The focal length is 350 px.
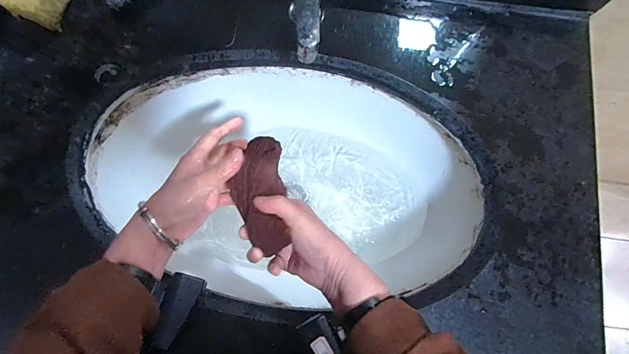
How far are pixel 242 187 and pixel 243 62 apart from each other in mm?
188

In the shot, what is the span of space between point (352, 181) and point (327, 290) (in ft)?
0.849

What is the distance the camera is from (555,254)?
16.81 inches

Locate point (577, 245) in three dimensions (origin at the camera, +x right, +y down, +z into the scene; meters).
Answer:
(0.308, 0.081, 0.430)

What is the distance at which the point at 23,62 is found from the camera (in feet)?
1.408

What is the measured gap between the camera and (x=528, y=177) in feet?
1.468

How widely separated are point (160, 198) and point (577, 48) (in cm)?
55.0

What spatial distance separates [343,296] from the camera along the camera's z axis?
0.330 metres

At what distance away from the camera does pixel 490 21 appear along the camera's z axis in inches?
19.06

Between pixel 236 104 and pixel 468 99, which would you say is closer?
pixel 468 99

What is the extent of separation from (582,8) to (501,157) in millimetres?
233

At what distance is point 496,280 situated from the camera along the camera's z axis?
16.55 inches

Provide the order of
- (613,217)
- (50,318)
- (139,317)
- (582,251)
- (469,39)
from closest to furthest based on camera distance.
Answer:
(50,318), (139,317), (582,251), (469,39), (613,217)

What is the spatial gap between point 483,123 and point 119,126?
484mm

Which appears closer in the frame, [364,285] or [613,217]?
[364,285]

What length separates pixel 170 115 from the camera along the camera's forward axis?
0.504 m

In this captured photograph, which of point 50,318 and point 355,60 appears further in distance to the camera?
point 355,60

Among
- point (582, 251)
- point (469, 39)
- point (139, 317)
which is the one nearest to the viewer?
point (139, 317)

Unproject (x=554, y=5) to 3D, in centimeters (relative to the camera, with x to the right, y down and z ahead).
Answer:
(31.5, -22.6, 49.0)

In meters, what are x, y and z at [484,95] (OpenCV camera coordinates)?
(0.218, -0.105, 0.469)

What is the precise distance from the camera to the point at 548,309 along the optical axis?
0.413 metres

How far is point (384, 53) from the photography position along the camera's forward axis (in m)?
0.475

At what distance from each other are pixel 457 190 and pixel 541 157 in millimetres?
106
